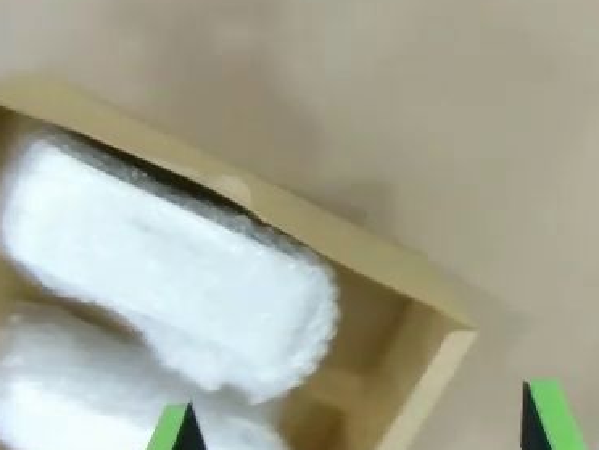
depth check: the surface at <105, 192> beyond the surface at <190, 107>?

no

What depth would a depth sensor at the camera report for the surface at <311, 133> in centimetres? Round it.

30 centimeters

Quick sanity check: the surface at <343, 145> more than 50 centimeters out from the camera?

no

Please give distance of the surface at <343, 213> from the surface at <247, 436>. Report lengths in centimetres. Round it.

13 centimeters

